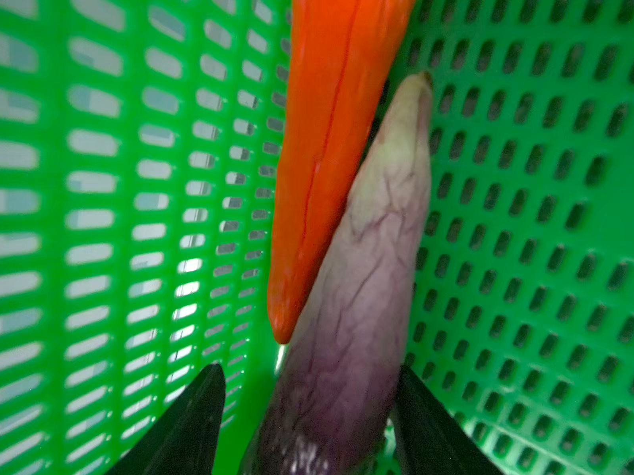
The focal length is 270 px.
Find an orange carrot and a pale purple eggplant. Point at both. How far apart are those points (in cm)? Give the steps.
Orange carrot: at (348, 35), depth ≈ 6.9 cm
Pale purple eggplant: at (321, 429), depth ≈ 6.9 cm
Offset across the image ≈ 9.6 cm
Depth offset = 6.9 - 6.9 = 0.0 cm
Straight-line distance = √(offset across the image² + depth offset²) = √(9.6² + 0.0²) = 9.6 cm
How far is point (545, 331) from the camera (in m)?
0.081
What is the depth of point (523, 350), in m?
0.084
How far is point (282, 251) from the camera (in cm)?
9.0
